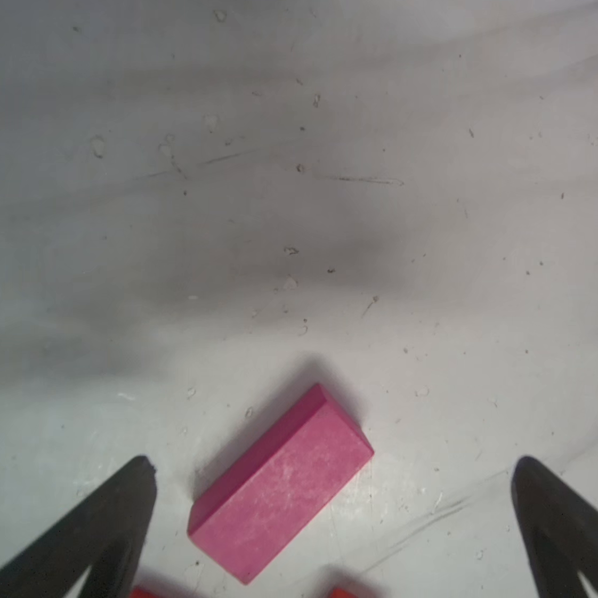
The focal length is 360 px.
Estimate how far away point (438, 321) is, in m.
0.144
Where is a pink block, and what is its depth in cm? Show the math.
Position in the image: (251, 512)
Edge pixels: (245, 452), (311, 518)
Span in the image = √((311 - 245)² + (518 - 452)²) = 93 px
True span ≈ 3.1 cm
Depth = focal length · true span / span in the image = 360 · 3.1 / 93 = 12.0 cm
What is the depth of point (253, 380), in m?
0.129
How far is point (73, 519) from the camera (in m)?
0.071
